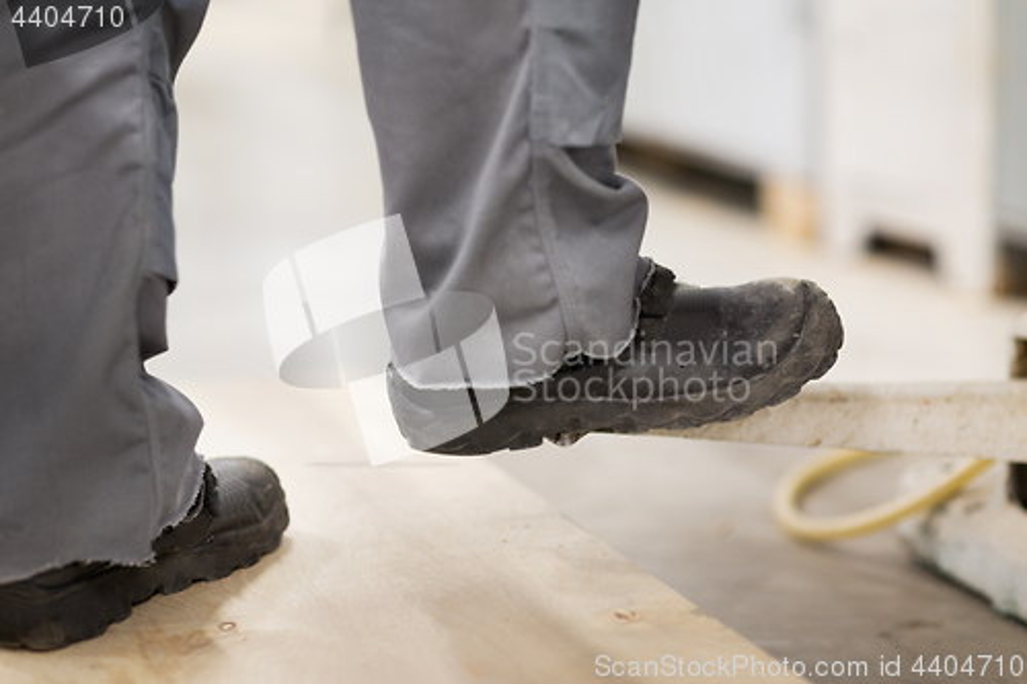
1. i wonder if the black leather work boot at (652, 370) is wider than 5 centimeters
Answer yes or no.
Yes
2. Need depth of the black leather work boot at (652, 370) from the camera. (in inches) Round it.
39 inches
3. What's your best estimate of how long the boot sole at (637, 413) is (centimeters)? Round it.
29 centimeters
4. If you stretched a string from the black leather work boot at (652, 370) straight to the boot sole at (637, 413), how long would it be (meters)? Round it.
0.03 meters
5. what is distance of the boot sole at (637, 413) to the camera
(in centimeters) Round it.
101 centimeters
